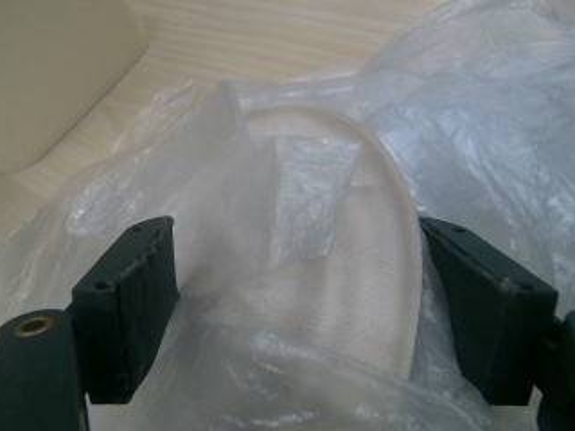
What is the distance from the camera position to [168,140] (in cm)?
21.1

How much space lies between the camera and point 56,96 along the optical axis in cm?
22.2

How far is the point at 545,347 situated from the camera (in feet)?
0.234

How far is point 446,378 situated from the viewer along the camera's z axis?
86mm

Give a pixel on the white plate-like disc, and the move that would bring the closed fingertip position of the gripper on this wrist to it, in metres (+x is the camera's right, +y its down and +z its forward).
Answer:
(344,297), offset (0.014, 0.014, -0.015)

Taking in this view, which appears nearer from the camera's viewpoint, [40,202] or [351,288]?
[351,288]

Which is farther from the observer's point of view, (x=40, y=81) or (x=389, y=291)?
(x=40, y=81)

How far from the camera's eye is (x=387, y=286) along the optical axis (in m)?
0.095

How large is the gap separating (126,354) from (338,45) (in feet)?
0.707

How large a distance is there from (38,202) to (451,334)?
22.2cm

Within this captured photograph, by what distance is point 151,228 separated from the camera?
92mm

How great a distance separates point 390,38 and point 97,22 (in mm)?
174

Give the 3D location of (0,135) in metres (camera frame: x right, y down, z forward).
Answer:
(-0.162, -0.045, 0.207)

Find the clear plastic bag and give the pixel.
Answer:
(495, 115)

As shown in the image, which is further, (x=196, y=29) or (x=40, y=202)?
(x=196, y=29)

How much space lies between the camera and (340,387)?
8.5 cm

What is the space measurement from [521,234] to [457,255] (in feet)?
0.145

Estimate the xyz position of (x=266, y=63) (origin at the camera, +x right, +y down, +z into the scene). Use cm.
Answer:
(-1.3, -9.3, 23.8)

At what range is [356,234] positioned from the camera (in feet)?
0.372
